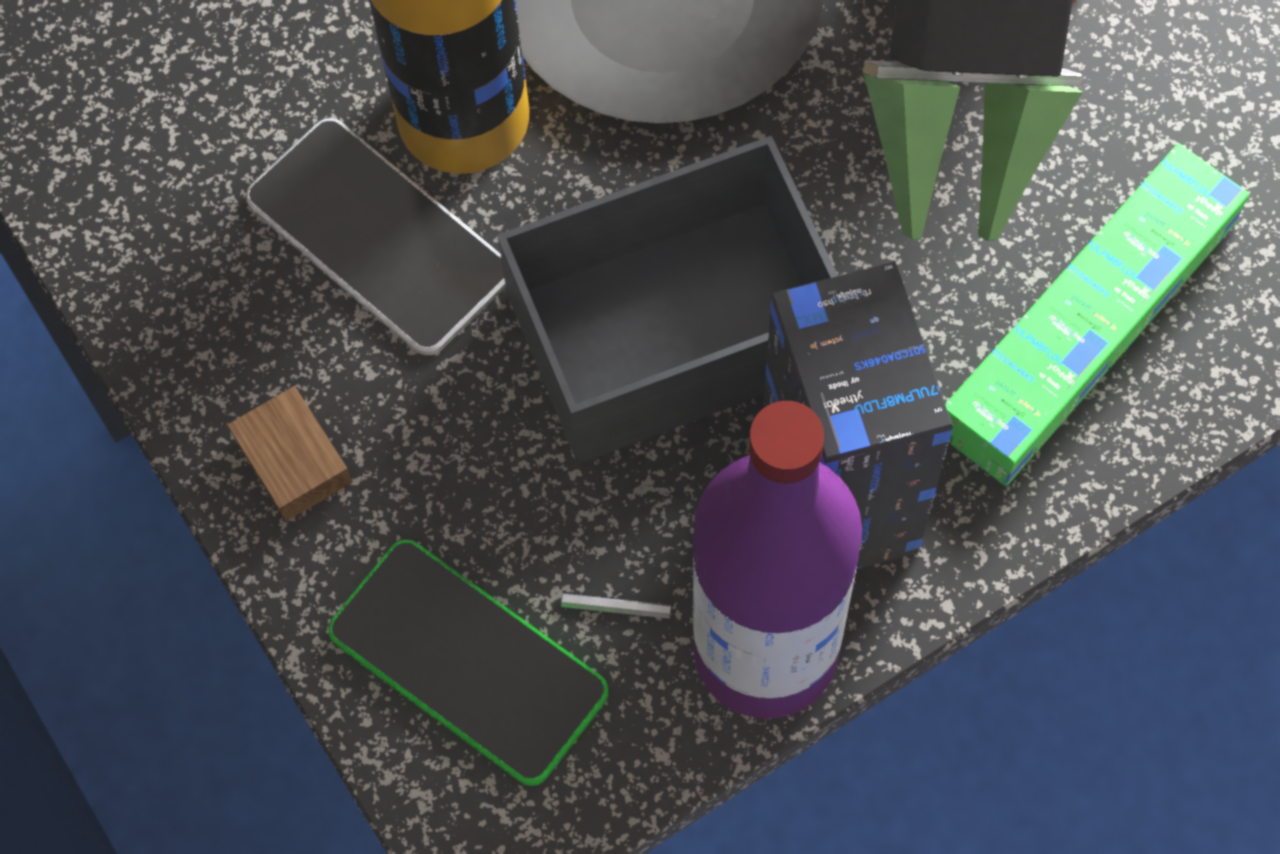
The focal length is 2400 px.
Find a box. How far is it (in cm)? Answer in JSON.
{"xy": [1092, 313], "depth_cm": 128.5}
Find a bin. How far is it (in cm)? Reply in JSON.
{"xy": [661, 295], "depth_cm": 133.1}
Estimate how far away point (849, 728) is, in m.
2.18
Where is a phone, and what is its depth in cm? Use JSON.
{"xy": [378, 236], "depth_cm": 134.2}
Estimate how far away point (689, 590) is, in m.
1.27
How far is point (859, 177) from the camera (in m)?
1.36
